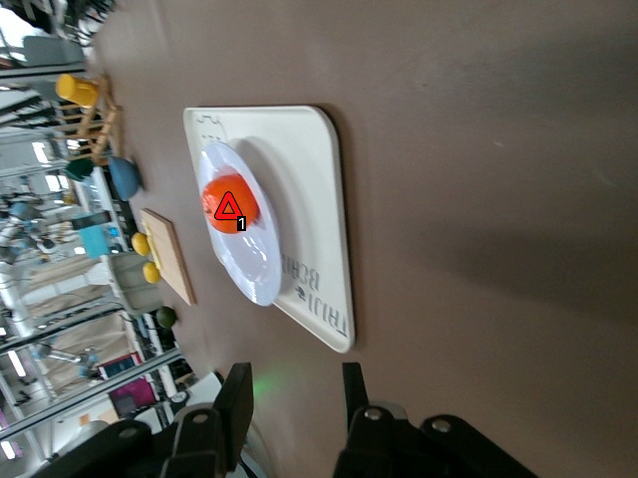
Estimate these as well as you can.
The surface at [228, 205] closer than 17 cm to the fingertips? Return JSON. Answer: {"estimate": false}
